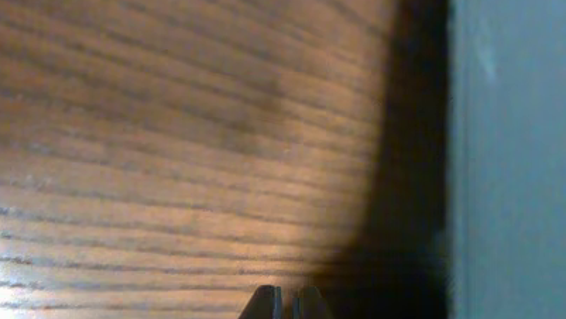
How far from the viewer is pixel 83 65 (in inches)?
3.79

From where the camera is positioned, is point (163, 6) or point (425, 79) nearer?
point (163, 6)

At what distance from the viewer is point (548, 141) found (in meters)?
0.14

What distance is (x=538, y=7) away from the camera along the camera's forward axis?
5.71 inches

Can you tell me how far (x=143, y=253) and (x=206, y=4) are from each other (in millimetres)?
65

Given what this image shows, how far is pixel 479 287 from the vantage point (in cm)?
10.6

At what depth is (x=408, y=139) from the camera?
6.23 inches

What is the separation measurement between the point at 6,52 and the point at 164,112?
0.113 feet

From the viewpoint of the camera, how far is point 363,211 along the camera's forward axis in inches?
6.25

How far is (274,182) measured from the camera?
0.440 feet

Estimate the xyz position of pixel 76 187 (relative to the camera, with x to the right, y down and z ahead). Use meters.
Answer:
(-0.047, 0.006, 0.105)

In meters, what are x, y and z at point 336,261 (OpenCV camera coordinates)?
(0.019, 0.035, 0.160)

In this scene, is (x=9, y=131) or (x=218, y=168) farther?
(x=218, y=168)

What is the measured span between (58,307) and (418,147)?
0.12m

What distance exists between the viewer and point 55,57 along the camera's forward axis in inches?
3.67

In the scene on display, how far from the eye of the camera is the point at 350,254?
6.43 inches

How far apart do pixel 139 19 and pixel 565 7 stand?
5.75 inches

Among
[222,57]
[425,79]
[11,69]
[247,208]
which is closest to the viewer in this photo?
[11,69]

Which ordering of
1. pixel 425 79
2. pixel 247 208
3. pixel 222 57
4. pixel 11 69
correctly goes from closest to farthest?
1. pixel 11 69
2. pixel 222 57
3. pixel 247 208
4. pixel 425 79

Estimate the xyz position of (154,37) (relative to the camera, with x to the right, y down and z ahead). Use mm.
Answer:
(-29, -27, 102)

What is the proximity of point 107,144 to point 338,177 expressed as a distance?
7.2 centimetres

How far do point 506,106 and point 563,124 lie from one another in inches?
1.50
